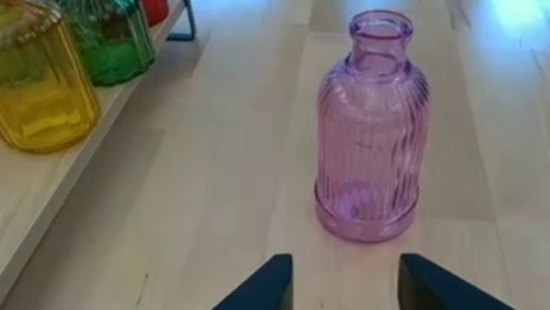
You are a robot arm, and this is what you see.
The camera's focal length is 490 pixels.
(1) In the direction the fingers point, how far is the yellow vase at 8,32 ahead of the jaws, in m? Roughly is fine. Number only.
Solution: 0.16
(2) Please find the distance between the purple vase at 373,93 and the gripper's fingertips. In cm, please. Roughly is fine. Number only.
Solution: 15
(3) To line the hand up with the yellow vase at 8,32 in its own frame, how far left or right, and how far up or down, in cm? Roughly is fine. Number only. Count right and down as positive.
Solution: (-16, -5)
